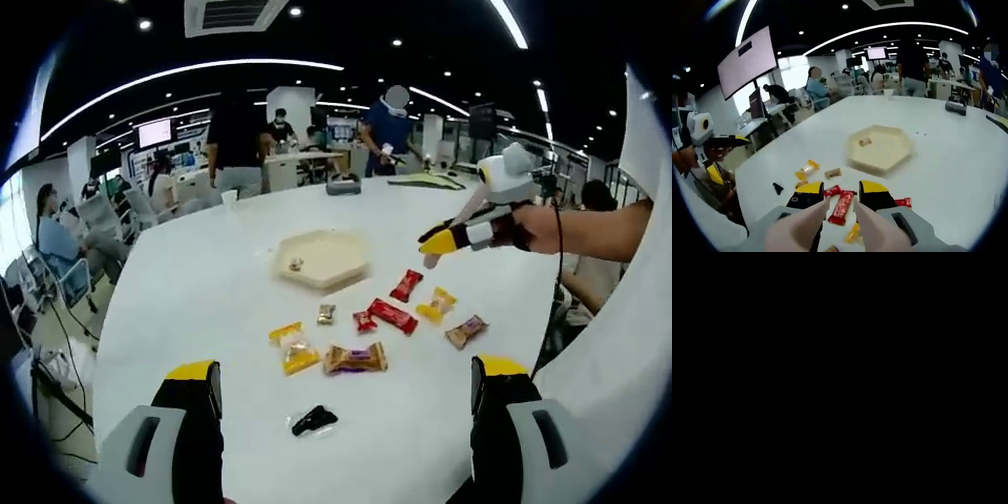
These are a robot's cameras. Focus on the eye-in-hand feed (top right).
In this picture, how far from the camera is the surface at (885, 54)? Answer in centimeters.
216.7 cm
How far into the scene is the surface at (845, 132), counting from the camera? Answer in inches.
19.1 in
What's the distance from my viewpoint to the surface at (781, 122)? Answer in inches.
91.7 in
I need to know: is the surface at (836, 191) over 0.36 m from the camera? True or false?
false
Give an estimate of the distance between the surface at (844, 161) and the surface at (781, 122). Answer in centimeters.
247.5 cm
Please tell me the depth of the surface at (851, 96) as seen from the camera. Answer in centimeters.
110.3 cm
